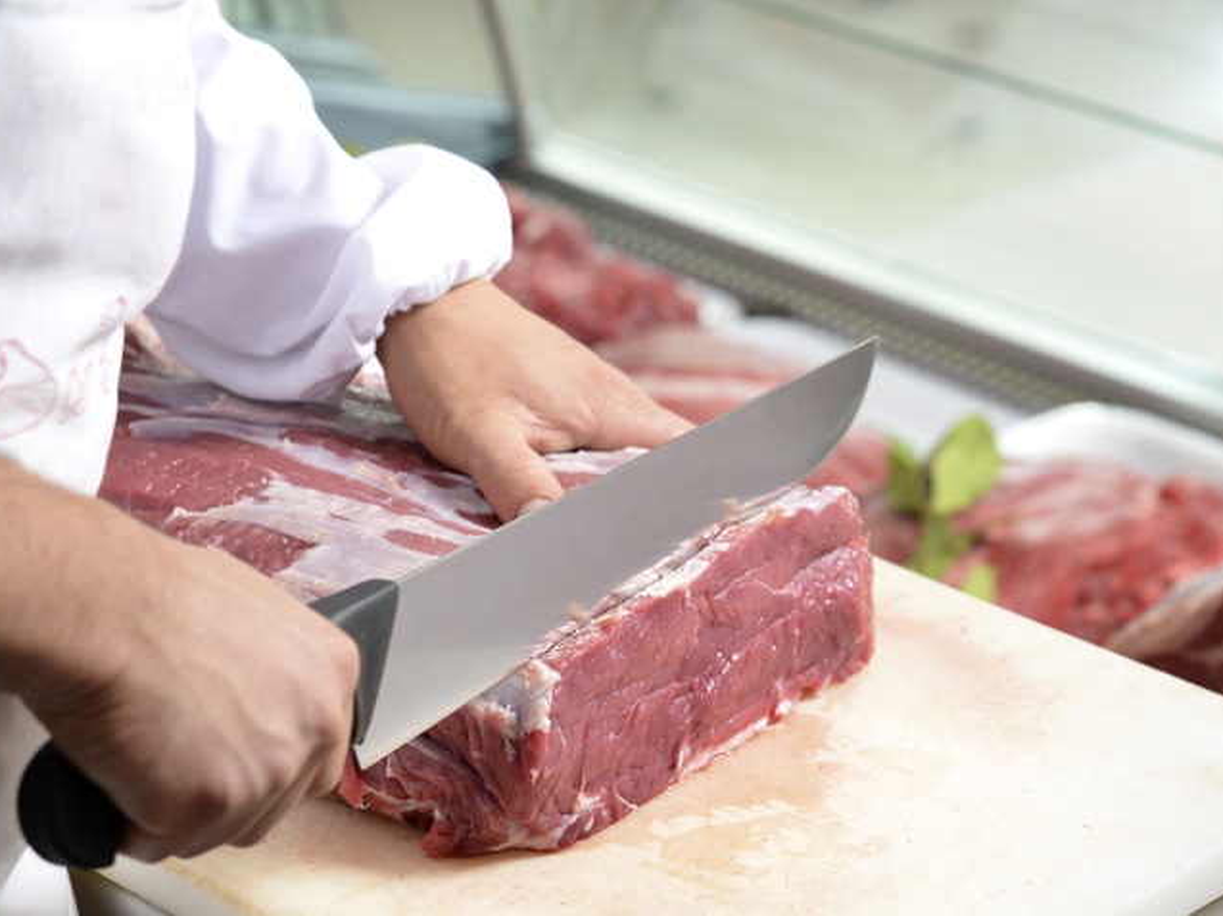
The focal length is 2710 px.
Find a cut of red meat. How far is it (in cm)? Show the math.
Location: (580, 682)
Opposite edges: (108, 463), (788, 705)
Size in the image = √((788 − 108)² + (705 − 463)²) = 722 px
True size ≈ 26.5 cm
Depth = focal length × true size / size in the image = 2710 × 26.5 / 722 = 99.5 cm
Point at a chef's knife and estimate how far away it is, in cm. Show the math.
Location: (513, 582)
Opposite edges: (35, 847), (870, 375)
Size in the image = √((870 − 35)² + (847 − 375)²) = 959 px
True size ≈ 32.7 cm
Depth = focal length × true size / size in the image = 2710 × 32.7 / 959 = 92.4 cm
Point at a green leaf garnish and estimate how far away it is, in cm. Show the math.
Location: (945, 498)
Opposite edges: (945, 577), (947, 431)
Size in the image = √((947 − 945)² + (577 − 431)²) = 146 px
True size ≈ 7.7 cm
Depth = focal length × true size / size in the image = 2710 × 7.7 / 146 = 142.9 cm
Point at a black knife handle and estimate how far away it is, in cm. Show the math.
Location: (102, 824)
Opposite edges: (25, 836), (394, 617)
Size in the image = √((394 − 25)² + (836 − 617)²) = 429 px
True size ≈ 12.4 cm
Depth = focal length × true size / size in the image = 2710 × 12.4 / 429 = 78.3 cm
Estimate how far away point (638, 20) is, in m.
1.889
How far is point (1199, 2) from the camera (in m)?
1.701
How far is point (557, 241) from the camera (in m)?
1.658
